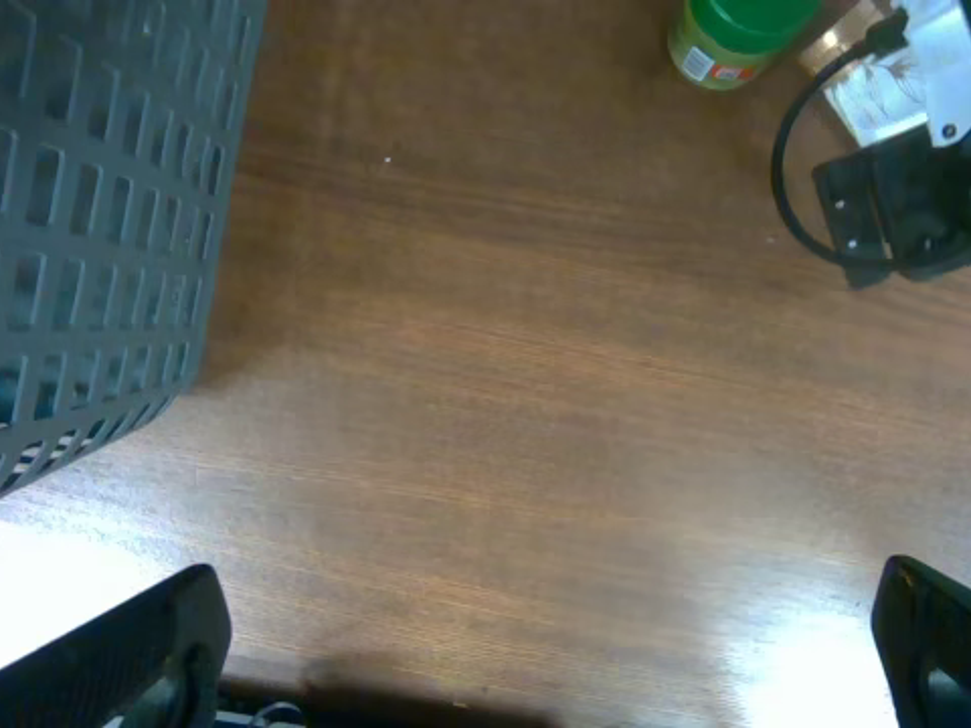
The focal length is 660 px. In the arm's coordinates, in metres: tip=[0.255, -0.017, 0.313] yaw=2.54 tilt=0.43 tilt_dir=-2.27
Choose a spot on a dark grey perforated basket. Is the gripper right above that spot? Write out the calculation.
Dark grey perforated basket: at (75, 94)
Spot straight below the gripper: (533, 405)
Offset right in the picture ≈ -0.163 m
Offset up in the picture ≈ 0.124 m
Picture right, in the arm's axes = (cos(yaw), sin(yaw)) = (cos(2.54), sin(2.54)) = (-0.824, 0.566)
Picture up, in the arm's axes = (-sin(yaw), cos(yaw)) = (-0.566, -0.824)
Move = offset right × picture right + offset up × picture up = -0.163 × (-0.824, 0.566) + 0.124 × (-0.566, -0.824) = (0.064, -0.194) m
Target = tip + move = (0.255, -0.017) + (0.064, -0.194) = (0.319, -0.211) m
Length of the move = √(0.064² + (-0.194)²) = 0.204 m
Lined up (within 0.02 m)? 0.204 ≥ 0.02, so no
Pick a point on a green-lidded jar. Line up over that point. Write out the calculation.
Green-lidded jar: at (731, 33)
Spot straight below the gripper: (533, 405)
Offset right in the picture ≈ 0.102 m
Offset up in the picture ≈ 0.203 m
Picture right, in the arm's axes = (cos(yaw), sin(yaw)) = (cos(2.54), sin(2.54)) = (-0.824, 0.566)
Picture up, in the arm's axes = (-sin(yaw), cos(yaw)) = (-0.566, -0.824)
Move = offset right × picture right + offset up × picture up = 0.102 × (-0.824, 0.566) + 0.203 × (-0.566, -0.824) = (-0.199, -0.110) m
Target = tip + move = (0.255, -0.017) + (-0.199, -0.110) = (0.056, -0.127) m
Length of the move = √((-0.199)² + (-0.110)²) = 0.227 m
Already lined up (within 0.02 m)? 0.227 ≥ 0.02, so no
